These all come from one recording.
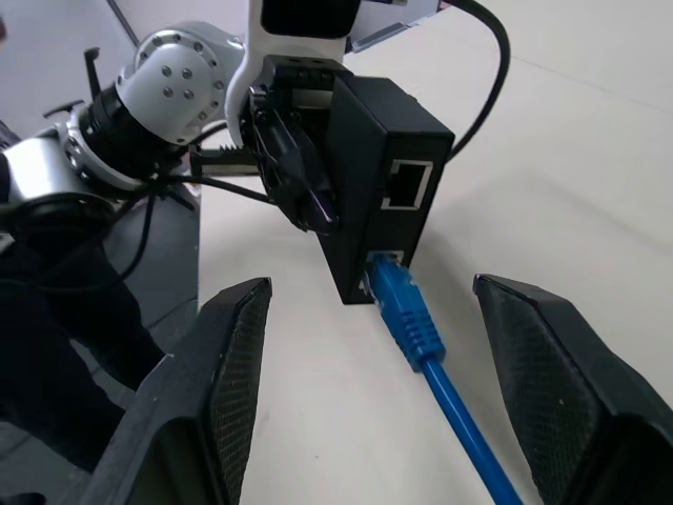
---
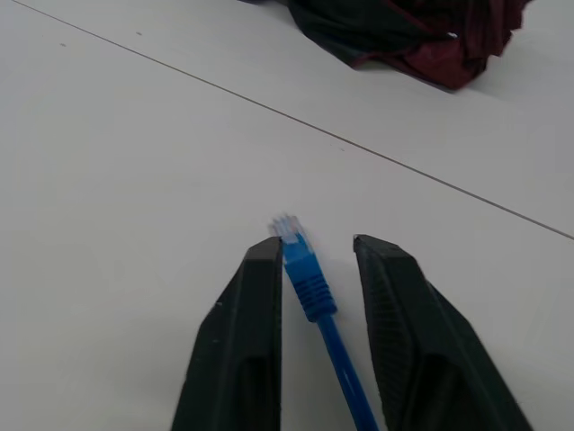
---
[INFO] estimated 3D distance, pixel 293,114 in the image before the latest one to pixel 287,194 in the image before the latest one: 39 mm
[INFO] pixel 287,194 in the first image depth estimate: 150 mm
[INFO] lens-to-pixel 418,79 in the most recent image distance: 248 mm
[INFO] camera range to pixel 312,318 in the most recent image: 114 mm
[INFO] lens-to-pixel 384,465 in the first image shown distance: 193 mm
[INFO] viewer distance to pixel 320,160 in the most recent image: 186 mm
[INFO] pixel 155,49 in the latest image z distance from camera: 226 mm
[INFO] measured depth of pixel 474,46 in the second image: 211 mm
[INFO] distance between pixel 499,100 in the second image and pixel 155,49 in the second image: 235 mm
